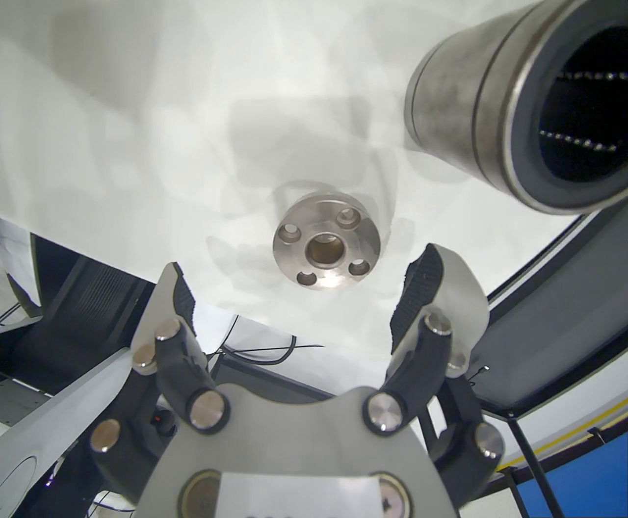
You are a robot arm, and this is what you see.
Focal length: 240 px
is the round metal flange thinner than 8.7 centimeters across
Answer:
Yes
What's the depth to the round metal flange, in cm? Use a full sentence.
Answer:
In this image, the depth of the round metal flange is roughly 12.0 centimeters.
Could you estimate how far the metal cylinder is from the camera, in cm? Use a full sentence.
Answer:
The distance between the camera and the metal cylinder comes out to 4.8 centimeters.
How far are the metal cylinder located at x=490, y=113 and the round metal flange located at x=326, y=255 from each other, in cm? Use a full sentence.
Answer:
A straight line from the metal cylinder to the round metal flange would be 8.5 centimeters long.
